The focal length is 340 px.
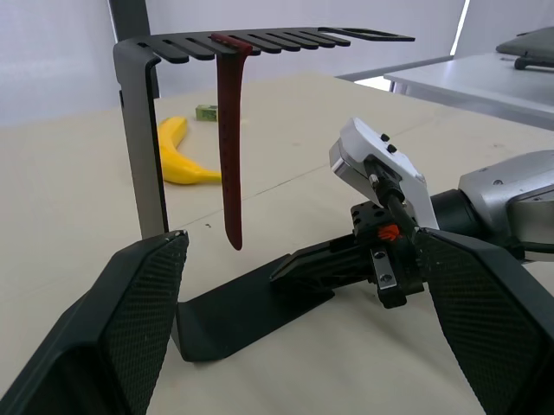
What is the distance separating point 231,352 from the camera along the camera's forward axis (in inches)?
8.34

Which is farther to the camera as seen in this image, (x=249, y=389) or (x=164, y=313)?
(x=249, y=389)

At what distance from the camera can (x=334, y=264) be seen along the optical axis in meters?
0.223

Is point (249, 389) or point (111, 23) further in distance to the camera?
point (111, 23)

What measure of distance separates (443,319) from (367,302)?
16.7 cm

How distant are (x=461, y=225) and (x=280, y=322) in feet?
0.424

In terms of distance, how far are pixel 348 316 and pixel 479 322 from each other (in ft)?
0.578

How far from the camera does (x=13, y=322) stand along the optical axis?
229 mm

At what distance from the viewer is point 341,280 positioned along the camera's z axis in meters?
0.230

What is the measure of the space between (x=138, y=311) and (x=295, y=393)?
158 millimetres

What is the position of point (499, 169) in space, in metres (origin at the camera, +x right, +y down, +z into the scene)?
(0.134, -0.023, 0.206)

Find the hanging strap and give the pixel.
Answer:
(228, 147)

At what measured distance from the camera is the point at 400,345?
0.222 meters

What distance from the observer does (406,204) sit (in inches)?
7.46

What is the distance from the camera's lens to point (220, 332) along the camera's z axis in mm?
222

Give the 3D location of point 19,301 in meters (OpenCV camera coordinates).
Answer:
(-0.186, 0.068, 0.243)

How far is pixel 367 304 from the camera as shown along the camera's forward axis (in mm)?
247

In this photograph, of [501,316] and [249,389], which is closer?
[501,316]
